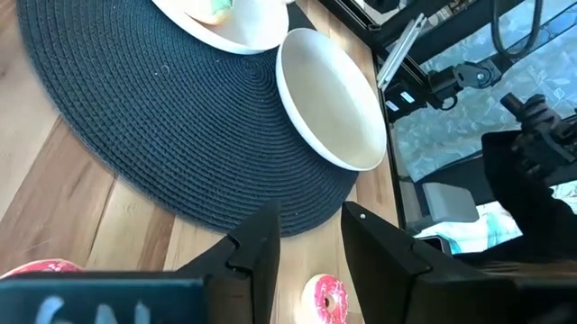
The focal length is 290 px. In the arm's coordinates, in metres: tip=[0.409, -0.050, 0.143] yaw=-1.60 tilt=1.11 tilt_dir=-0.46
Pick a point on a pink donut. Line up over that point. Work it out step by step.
Pink donut: pixel (326, 297)
Where the gripper would land: (175, 282)
Error right in the picture ~ 0.135 m
Error up in the picture ~ 0.006 m (measured in the arm's xy plane; from this camera angle, the point appears below the landing spot)
Picture right, in the arm's axes = (cos(yaw), sin(yaw)) = (cos(-1.60), sin(-1.60)) = (-0.029, -1.000)
Picture up, in the arm's axes = (-sin(yaw), cos(yaw)) = (1.000, -0.029)
Move = error right * picture right + error up * picture up = 0.135 * (-0.029, -1.000) + 0.006 * (1.000, -0.029) = (0.002, -0.135) m
New position = tip + move = (0.409, -0.050) + (0.002, -0.135) = (0.411, -0.185) m
Distance to move = sqrt(0.002**2 + (-0.135)**2) = 0.135 m
Lined up before moving (within 0.02 m)? 0.135 >= 0.02, so no
